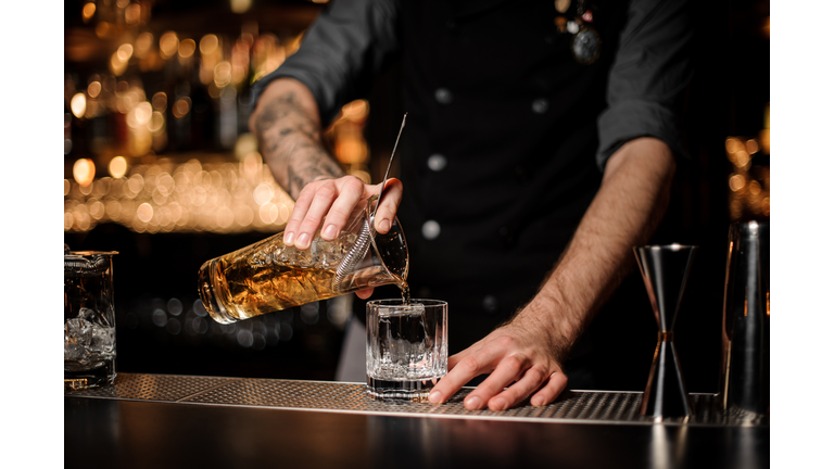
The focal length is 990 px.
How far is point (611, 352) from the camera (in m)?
1.365
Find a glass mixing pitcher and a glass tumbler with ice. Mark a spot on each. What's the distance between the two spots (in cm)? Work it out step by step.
Glass mixing pitcher: pixel (302, 269), depth: about 87.3 cm
Glass tumbler with ice: pixel (89, 319), depth: about 94.0 cm
Gap in the image plane: about 21.6 cm
Depth gap = 94.0 - 87.3 = 6.7 cm
Straight-line distance = sqrt(gap in the image plane^2 + depth gap^2) = sqrt(21.6^2 + 6.7^2) = 22.6 cm
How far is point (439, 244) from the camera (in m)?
1.380
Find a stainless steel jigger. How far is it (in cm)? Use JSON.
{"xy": [665, 307], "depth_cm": 81.4}
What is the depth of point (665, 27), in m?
1.301
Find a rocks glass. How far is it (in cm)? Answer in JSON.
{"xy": [405, 347], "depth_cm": 87.5}
